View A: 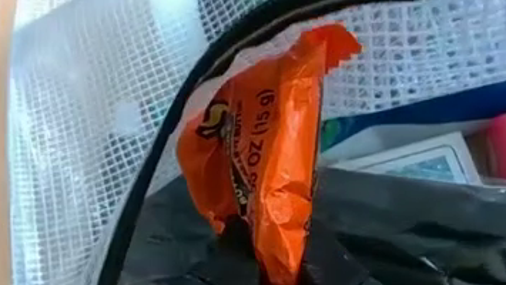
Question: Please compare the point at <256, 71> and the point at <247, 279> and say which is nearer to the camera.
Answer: The point at <247, 279>.

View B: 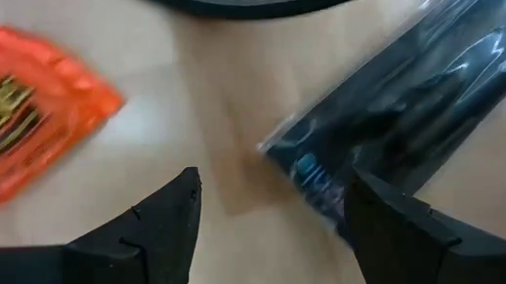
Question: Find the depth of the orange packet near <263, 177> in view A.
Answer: 0.087 m.

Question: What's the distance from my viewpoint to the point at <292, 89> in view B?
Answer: 0.141 m.

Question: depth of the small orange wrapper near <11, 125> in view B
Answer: 0.116 m.

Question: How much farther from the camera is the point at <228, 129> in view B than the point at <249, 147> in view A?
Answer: 0.043 m.

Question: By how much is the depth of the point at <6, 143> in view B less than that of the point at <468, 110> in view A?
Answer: 0.048 m.

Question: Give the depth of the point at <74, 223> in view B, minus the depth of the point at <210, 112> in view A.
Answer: 0.022 m.

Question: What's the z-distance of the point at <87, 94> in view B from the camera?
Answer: 0.126 m.

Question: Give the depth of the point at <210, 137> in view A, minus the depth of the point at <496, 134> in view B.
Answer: -0.047 m.

